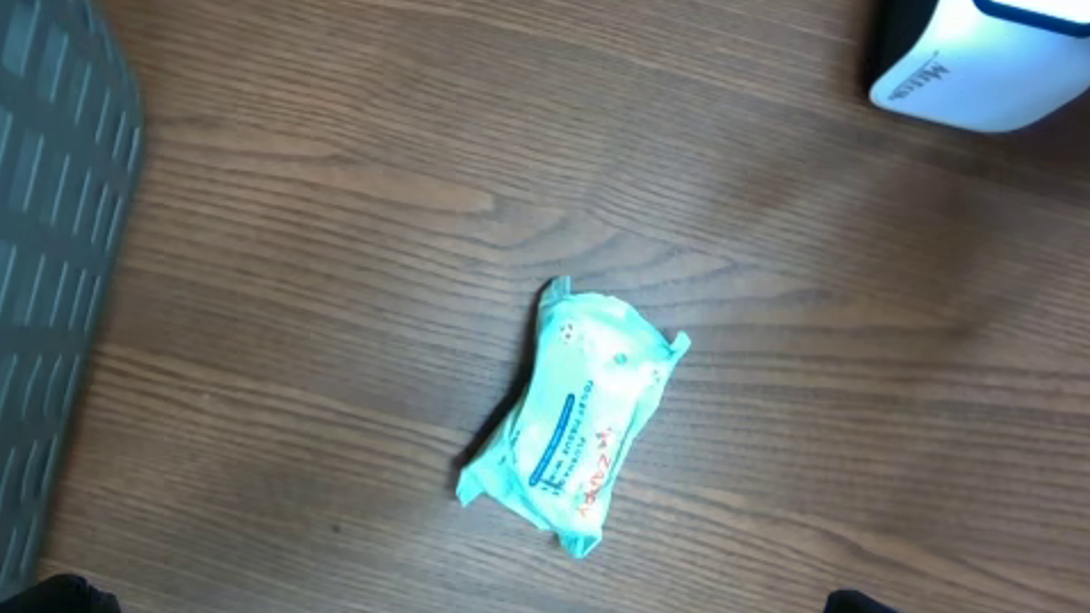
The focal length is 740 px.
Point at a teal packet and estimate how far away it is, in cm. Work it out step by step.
Location: (543, 468)
Edges: (525, 516), (624, 301)
Size in pixels = sqrt((624 - 525)^2 + (516 - 301)^2) = 237 px
Real size ≈ 11.7 cm
Depth = focal length * real size / size in pixels = 740 * 11.7 / 237 = 36.5 cm
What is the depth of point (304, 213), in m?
0.380
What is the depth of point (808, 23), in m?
0.402
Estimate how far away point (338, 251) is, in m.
0.381
